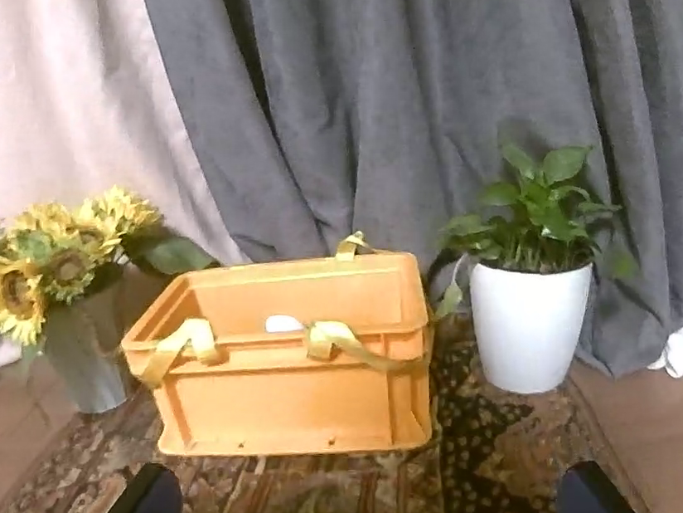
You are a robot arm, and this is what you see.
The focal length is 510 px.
For the quickest grab of the white plant pot at <525, 315>, should the gripper parked at the right or left edge of the picture be used?
Right
Is the potted plant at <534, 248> farther from the right or left edge of the photo?
Left
